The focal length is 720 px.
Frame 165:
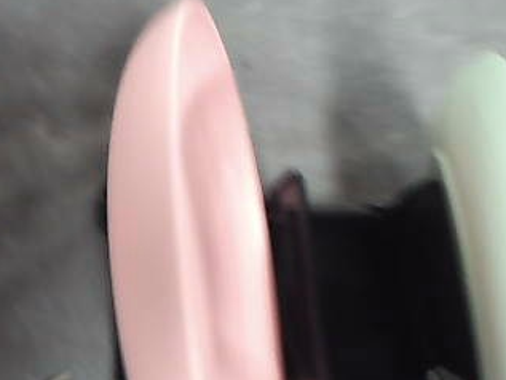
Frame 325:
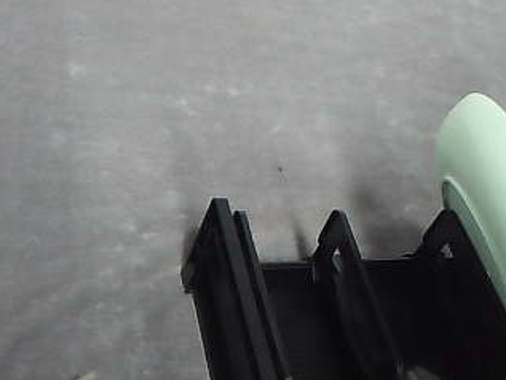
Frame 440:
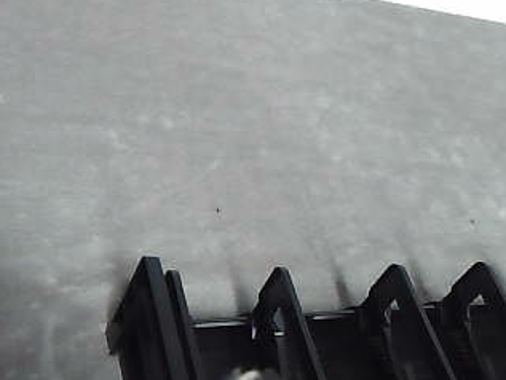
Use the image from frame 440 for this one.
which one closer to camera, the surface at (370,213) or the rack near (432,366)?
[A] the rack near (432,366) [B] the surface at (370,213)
[A] the rack near (432,366)
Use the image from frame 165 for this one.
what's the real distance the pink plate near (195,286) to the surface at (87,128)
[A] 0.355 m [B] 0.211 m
[B] 0.211 m
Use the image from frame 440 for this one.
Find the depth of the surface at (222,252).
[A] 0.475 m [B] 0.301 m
[A] 0.475 m
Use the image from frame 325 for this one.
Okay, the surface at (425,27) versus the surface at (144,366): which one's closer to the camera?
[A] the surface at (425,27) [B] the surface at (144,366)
[B] the surface at (144,366)
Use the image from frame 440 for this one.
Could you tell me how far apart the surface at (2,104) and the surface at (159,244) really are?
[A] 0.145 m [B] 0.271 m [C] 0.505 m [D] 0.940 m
[A] 0.145 m
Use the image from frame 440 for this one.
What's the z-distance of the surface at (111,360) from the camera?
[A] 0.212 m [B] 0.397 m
[B] 0.397 m
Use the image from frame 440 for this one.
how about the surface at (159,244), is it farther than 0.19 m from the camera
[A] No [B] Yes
[B] Yes
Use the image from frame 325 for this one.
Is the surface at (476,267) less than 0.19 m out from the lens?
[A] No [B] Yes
[A] No
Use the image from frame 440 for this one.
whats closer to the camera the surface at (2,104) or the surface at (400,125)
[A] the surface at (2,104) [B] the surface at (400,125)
[A] the surface at (2,104)
